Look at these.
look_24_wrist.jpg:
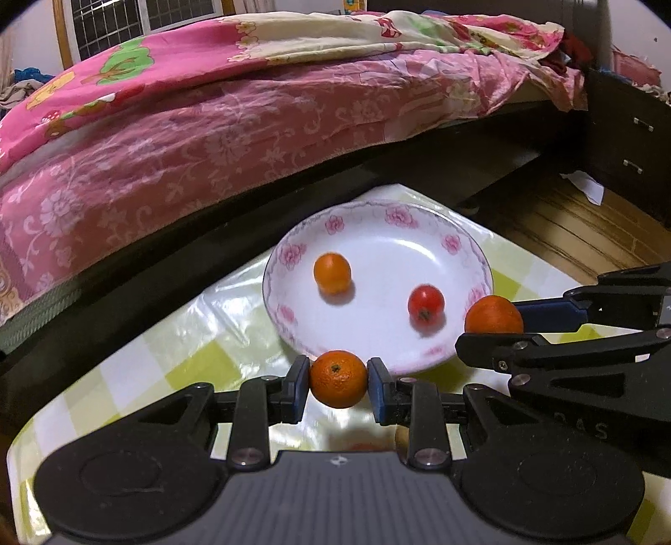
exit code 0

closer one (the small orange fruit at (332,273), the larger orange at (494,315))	The larger orange
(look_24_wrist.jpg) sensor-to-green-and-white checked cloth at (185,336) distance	252 mm
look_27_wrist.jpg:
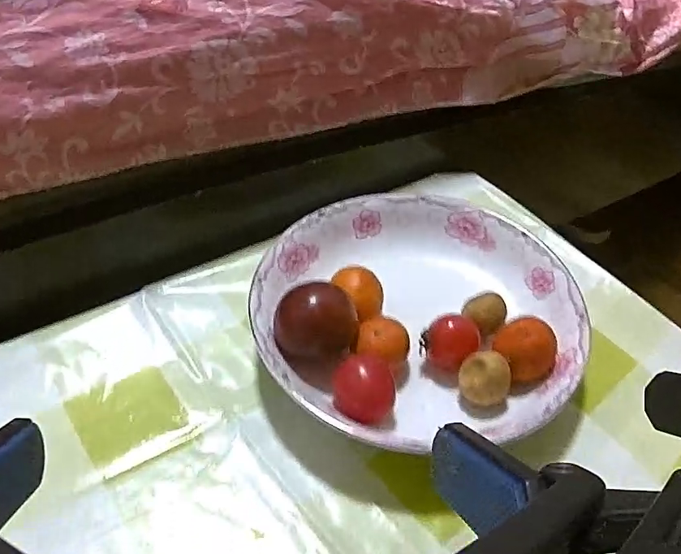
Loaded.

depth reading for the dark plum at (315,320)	292 mm
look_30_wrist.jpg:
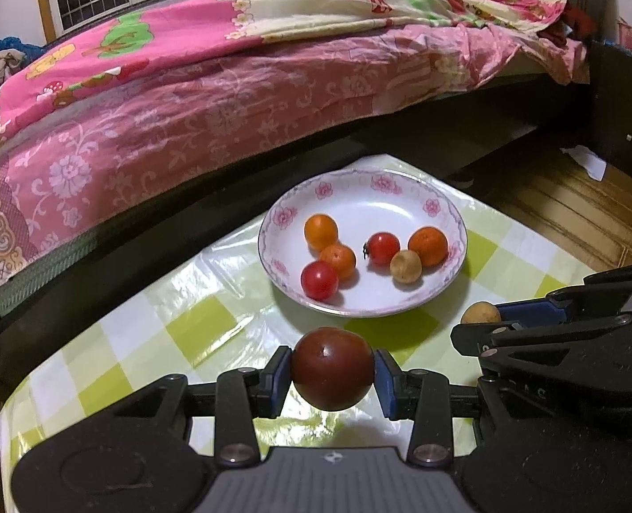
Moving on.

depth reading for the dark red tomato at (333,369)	132 mm
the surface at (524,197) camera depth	788 mm
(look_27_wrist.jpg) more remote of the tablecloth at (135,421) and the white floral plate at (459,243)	The white floral plate
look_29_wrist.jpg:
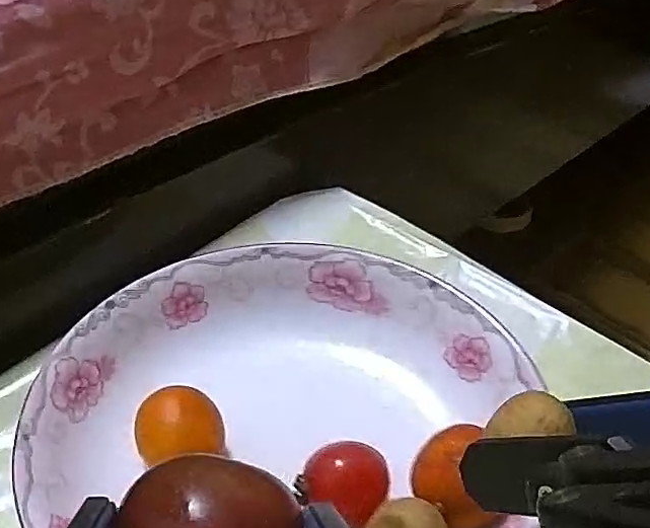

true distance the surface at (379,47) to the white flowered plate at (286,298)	171 mm
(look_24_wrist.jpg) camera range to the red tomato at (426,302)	223 mm
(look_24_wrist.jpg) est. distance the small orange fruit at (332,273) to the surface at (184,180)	155 mm
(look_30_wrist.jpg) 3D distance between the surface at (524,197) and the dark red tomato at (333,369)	902 mm
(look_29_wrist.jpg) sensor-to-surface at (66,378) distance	260 mm
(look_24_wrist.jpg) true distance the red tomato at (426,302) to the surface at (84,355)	325 mm
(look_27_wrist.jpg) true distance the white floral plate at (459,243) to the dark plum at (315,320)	131 mm
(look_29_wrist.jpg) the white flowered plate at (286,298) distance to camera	310 mm
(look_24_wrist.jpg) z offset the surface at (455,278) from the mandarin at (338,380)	120 mm
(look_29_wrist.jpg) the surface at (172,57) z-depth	316 mm
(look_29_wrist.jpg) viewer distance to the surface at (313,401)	285 mm
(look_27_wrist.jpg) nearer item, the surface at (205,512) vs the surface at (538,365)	The surface at (205,512)
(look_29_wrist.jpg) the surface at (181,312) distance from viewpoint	298 mm
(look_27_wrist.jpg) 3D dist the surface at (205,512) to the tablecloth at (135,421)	64 mm
